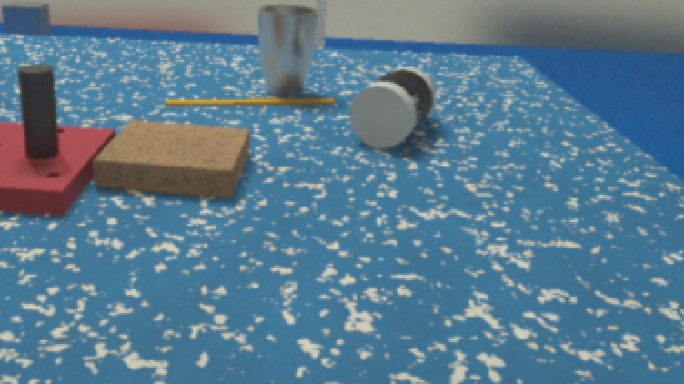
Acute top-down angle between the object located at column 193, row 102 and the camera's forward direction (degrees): 74
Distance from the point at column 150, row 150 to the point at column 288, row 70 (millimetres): 227
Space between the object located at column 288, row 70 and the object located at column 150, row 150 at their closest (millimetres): 151
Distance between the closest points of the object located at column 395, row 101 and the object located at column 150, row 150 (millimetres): 89
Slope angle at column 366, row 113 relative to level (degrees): 90
